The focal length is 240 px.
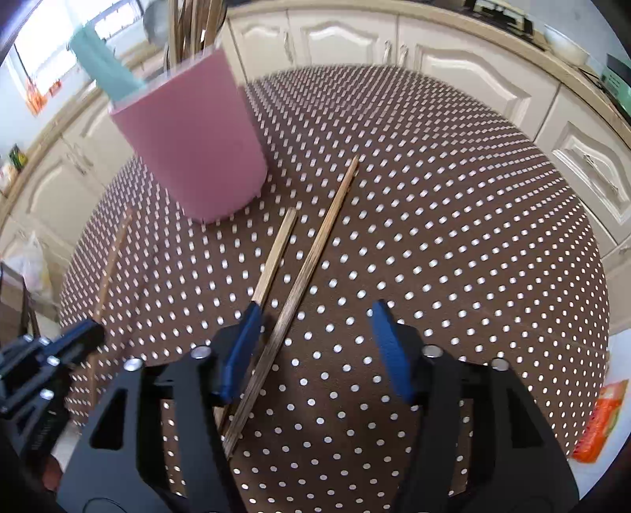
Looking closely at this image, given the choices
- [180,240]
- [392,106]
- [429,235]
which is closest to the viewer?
[429,235]

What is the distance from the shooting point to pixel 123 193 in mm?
216

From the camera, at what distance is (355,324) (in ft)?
0.423

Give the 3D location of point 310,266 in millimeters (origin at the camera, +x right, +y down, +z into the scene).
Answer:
(-4, 13, 145)

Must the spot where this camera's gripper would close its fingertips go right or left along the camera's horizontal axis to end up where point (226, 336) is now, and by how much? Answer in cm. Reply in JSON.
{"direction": "left", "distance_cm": 3.6}

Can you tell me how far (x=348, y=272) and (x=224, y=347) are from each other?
0.279ft

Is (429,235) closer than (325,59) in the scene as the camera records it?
Yes

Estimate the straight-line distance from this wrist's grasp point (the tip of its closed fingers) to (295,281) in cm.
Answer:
2.4

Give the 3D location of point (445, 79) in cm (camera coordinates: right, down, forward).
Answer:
(30.7, -39.4, 42.2)

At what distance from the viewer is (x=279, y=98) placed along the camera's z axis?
0.820 feet

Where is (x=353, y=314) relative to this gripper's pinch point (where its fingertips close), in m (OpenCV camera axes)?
(0.019, 0.002, 0.002)

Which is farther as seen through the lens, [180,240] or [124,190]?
[124,190]

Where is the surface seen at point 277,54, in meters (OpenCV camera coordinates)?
(-0.150, -0.726, 0.713)

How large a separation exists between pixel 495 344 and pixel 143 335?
23.8 centimetres

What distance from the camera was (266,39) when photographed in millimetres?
671

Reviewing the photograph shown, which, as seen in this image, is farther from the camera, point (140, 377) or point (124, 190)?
point (124, 190)

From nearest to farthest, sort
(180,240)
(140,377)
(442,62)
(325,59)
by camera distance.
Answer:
(140,377) → (180,240) → (442,62) → (325,59)

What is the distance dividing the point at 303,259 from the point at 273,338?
0.051 m

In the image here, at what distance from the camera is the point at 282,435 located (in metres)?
0.103

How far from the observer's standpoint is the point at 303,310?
13.6 cm

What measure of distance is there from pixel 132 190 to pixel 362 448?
312 millimetres

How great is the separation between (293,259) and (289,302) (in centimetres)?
2.8

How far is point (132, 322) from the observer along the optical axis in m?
0.143

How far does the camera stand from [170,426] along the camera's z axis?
106 mm

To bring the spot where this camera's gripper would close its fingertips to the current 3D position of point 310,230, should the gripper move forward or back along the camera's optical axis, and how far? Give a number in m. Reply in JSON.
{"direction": "forward", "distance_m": 0.030}

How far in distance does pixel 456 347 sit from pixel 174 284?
18.8 centimetres

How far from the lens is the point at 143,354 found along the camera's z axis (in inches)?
5.15
